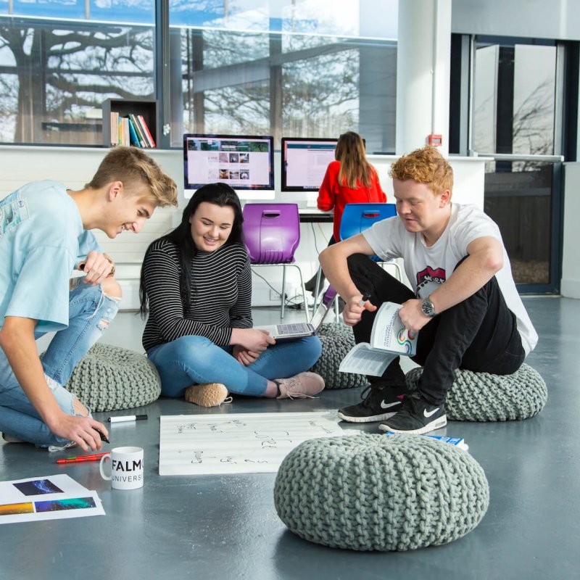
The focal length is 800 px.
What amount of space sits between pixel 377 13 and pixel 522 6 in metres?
1.18

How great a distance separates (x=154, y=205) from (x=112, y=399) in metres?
0.90

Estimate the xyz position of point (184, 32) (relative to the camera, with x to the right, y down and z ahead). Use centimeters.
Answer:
(-83, -203, 628)

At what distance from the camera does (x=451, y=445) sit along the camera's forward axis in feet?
5.29

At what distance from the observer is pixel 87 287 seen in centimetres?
214

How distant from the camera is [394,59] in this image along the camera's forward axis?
6734mm

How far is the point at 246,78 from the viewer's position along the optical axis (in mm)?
6500

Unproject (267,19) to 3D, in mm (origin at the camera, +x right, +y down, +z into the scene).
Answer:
(-185, -2187, 6445)

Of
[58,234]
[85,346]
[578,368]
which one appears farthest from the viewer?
[578,368]

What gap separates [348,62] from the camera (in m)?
6.70

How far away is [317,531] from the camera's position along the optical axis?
1468 millimetres

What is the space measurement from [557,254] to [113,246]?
12.5ft

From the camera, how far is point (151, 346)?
9.20ft

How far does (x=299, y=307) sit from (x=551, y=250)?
2.56 metres

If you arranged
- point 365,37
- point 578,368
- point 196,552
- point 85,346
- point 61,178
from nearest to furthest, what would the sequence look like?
1. point 196,552
2. point 85,346
3. point 578,368
4. point 61,178
5. point 365,37

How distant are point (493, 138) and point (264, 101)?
198cm

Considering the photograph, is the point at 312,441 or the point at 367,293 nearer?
the point at 312,441

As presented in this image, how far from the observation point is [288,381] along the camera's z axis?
2799 mm

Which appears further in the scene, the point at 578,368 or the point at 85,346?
the point at 578,368

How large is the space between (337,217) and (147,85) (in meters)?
2.16

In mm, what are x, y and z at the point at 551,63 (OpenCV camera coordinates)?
(2247, -1947, 6840)

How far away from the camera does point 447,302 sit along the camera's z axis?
7.30 ft

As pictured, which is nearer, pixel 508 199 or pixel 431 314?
pixel 431 314
